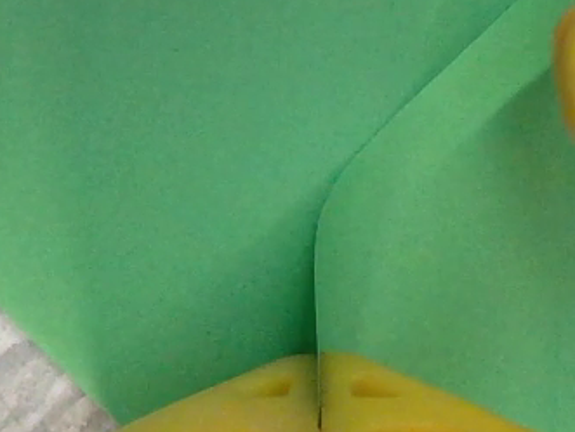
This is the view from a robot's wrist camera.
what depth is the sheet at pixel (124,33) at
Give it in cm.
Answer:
Approximately 8.4 cm.
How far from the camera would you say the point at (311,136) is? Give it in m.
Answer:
The point at (311,136) sits about 0.095 m away.
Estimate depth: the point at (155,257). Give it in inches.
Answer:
That's 3.5 in.
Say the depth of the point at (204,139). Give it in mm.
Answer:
Somewhere near 89 mm.
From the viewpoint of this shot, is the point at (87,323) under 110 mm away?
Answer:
yes
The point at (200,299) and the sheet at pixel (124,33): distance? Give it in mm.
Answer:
About 36 mm apart.
